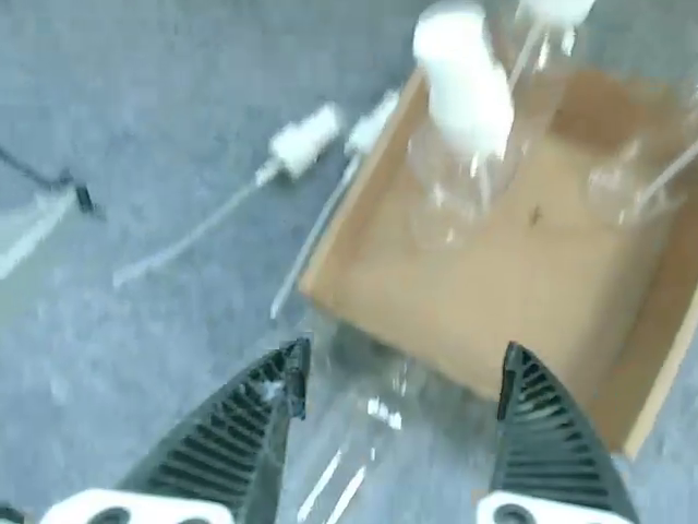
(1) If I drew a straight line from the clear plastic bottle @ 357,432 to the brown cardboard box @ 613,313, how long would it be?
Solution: 14cm
